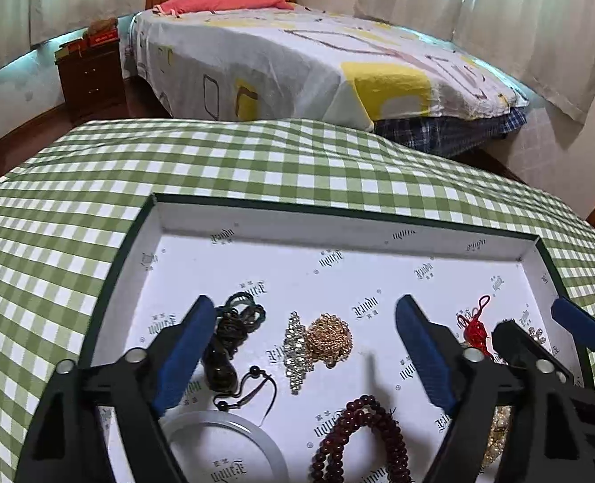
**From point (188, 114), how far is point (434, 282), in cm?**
That's roughly 86 centimetres.

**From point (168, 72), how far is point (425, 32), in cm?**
That's roughly 143 centimetres.

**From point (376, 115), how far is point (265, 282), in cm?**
That's roughly 32 centimetres.

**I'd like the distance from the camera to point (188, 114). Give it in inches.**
Estimated at 30 inches.

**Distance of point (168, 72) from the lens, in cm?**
Its depth is about 80 centimetres.

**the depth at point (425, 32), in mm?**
About 1145 millimetres from the camera.

